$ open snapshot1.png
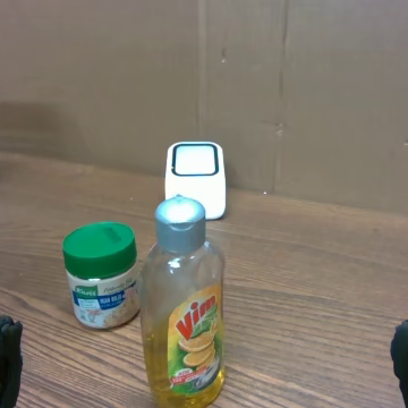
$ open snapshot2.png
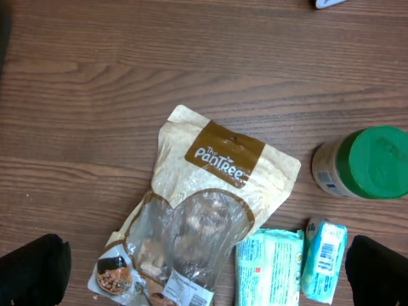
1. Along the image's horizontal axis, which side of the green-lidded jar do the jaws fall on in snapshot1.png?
right
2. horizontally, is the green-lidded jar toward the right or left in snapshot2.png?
right
